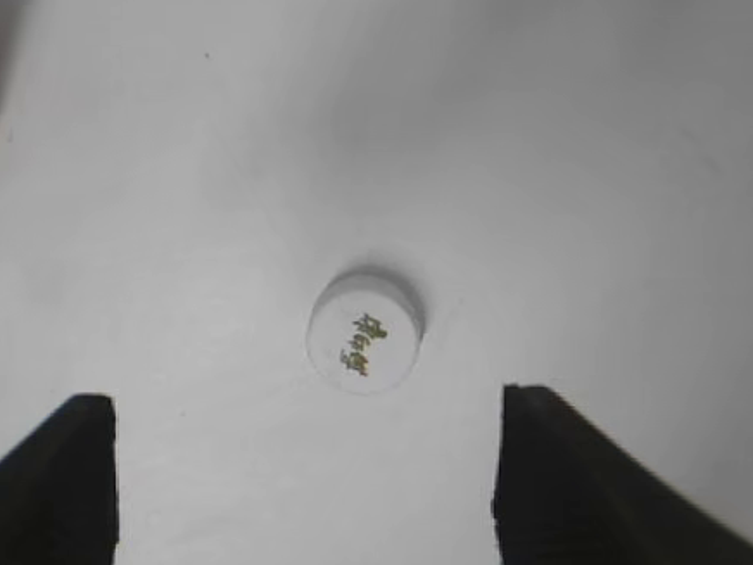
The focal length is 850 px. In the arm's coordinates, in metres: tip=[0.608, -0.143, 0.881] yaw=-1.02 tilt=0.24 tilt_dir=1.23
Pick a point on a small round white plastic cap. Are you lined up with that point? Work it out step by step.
Small round white plastic cap: pixel (365, 327)
Going straight down, the gripper lands at: (351, 309)
Offset right in the image ~ 0.003 m
Offset up in the image ~ -0.004 m
Image right, in the arm's axes = (cos(yaw), sin(yaw)) = (cos(-1.02), sin(-1.02)) = (0.523, -0.852)
Image up, in the arm's axes = (-sin(yaw), cos(yaw)) = (0.852, 0.523)
Move = offset right * image right + offset up * image up = 0.003 * (0.523, -0.852) + (-0.004) * (0.852, 0.523) = (-0.002, -0.005) m
New position = tip + move = (0.608, -0.143) + (-0.002, -0.005) = (0.606, -0.148) m
Distance to move = sqrt((-0.002)**2 + (-0.005)**2) = 0.005 m
Lined up (within 0.02 m)? 0.005 < 0.02, so yes
